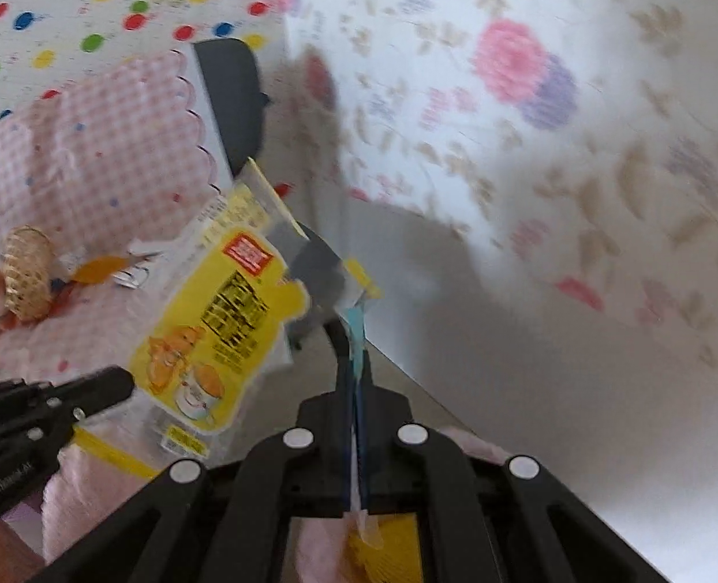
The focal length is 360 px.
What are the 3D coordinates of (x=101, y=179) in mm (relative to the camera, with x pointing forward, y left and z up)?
(472, 442, 191)

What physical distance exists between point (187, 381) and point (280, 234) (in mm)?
117

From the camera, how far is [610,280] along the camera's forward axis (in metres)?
0.34

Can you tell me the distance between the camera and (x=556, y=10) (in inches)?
9.64

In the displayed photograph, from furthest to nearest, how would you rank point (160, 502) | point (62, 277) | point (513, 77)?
point (62, 277)
point (513, 77)
point (160, 502)

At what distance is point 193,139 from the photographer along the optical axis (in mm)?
518

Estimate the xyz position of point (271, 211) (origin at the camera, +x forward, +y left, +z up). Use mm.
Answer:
(238, 61, 55)

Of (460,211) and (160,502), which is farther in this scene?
(460,211)

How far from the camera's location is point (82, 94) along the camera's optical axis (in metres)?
0.42

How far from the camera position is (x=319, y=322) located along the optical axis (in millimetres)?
337

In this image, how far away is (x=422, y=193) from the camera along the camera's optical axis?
0.57 metres

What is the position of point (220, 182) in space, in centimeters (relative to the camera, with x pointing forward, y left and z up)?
(56.1, 23.8, 18.8)

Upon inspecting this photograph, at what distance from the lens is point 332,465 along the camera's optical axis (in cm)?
7.3

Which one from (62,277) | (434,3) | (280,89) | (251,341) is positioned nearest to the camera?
(251,341)

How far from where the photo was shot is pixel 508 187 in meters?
0.42

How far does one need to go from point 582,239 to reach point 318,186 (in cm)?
67.8

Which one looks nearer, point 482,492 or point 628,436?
point 482,492

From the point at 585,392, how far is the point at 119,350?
22.53 inches

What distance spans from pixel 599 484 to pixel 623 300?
32.6cm

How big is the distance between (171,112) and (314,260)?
39.3 centimetres

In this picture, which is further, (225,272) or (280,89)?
(280,89)

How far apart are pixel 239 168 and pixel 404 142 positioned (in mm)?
285

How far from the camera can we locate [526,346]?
0.49 m
